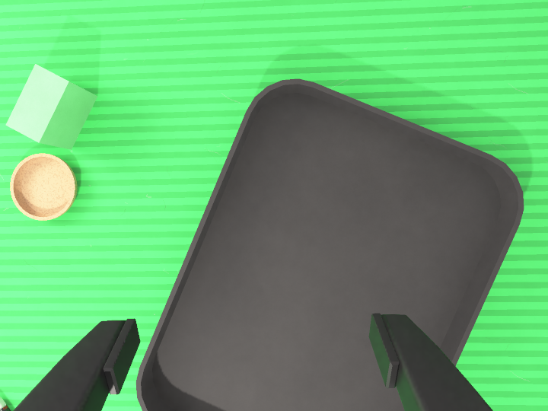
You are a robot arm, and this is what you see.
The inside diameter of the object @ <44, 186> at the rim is 5 cm.
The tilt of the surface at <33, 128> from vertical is 90°.
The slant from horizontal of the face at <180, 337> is 0°.
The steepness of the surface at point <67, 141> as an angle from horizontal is 90°.
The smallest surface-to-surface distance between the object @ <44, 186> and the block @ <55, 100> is 1 cm.
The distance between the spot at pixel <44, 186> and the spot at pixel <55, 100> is 8 cm.
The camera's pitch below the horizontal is 87°.
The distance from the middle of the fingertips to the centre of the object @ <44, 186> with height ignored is 21 cm.
